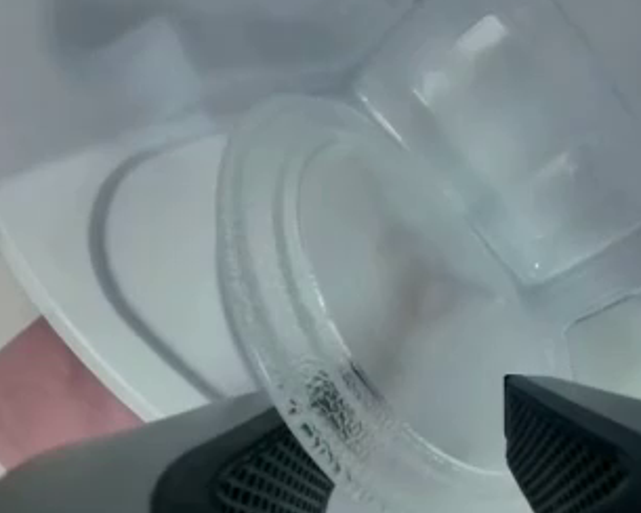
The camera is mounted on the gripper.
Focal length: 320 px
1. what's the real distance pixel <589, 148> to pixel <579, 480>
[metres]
0.245
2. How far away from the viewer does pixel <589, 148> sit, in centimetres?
18.0
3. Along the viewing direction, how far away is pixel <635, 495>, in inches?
1.2
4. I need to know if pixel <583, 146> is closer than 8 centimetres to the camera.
No
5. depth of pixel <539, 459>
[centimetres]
6.4
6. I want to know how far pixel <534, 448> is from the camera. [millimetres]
66
